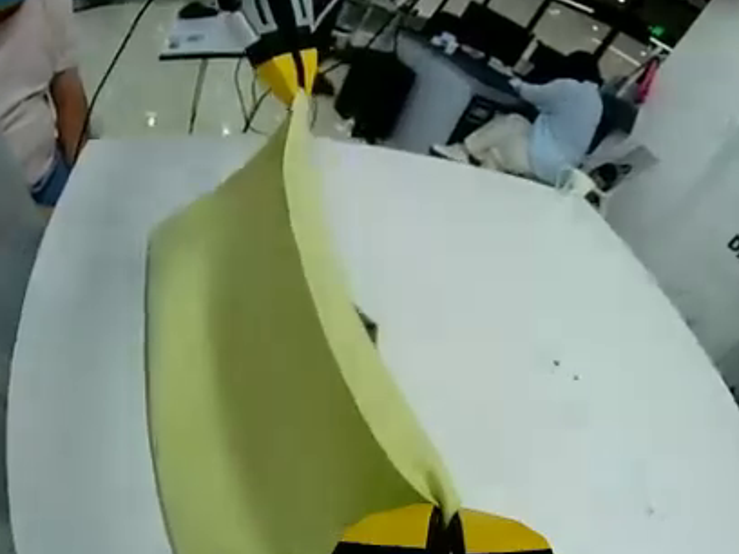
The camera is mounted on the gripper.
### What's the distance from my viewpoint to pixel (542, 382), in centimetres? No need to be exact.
39

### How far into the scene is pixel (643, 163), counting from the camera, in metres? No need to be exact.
1.62

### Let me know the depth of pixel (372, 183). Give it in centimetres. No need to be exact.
58

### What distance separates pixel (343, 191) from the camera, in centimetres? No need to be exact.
53

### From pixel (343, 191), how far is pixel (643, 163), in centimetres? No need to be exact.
191

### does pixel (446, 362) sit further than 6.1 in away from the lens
Yes

